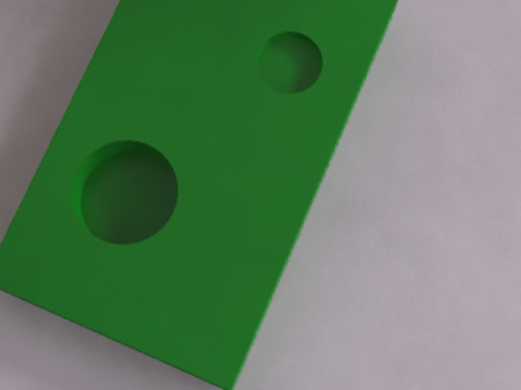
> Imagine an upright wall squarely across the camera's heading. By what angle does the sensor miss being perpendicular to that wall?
12 deg
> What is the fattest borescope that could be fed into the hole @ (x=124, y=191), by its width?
1.1 in
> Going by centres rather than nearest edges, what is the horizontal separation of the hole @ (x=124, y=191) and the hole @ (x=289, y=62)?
2.3 in
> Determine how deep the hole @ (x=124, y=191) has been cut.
0.5 in
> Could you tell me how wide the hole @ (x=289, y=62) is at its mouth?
0.7 in
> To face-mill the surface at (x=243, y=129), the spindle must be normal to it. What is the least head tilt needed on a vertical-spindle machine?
0 deg
